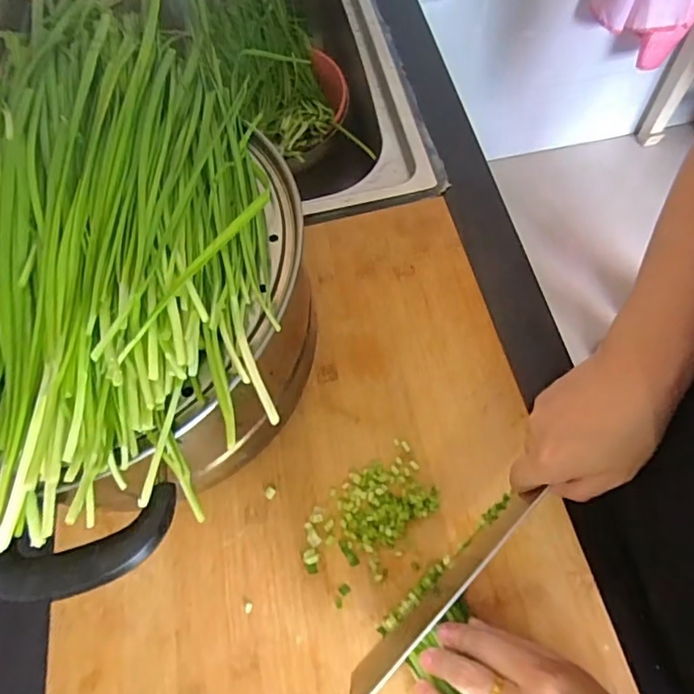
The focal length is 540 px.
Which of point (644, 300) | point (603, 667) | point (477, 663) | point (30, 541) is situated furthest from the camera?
point (603, 667)

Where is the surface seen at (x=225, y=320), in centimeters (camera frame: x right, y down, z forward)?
(-6.7, -1.7, 30.8)

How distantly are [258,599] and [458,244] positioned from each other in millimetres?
351

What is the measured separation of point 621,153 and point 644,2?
0.505 meters

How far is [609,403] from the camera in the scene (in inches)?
12.05

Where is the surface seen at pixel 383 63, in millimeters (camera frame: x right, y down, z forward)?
(47, -360, 639)

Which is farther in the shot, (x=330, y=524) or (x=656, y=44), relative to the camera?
(x=656, y=44)

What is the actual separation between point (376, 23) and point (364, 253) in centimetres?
36.5

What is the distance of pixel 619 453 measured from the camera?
30.3 centimetres

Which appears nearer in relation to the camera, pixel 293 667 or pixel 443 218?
pixel 293 667

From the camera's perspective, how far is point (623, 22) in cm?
106.2

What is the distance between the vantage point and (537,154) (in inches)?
58.46

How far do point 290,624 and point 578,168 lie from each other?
146.5cm

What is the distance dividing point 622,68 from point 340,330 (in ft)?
4.141

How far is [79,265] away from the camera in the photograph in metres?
0.295

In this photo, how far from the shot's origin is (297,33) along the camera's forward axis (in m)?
0.781

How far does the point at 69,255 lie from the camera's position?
0.297 metres

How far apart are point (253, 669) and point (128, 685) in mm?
83

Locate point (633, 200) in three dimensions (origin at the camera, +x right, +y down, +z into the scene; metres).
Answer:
(0.808, -0.417, 1.434)

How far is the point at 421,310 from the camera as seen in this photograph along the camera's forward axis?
19.83 inches

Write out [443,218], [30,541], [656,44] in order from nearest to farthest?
[30,541], [443,218], [656,44]

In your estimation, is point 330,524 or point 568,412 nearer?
point 568,412

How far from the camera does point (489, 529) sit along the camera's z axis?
39.5 cm
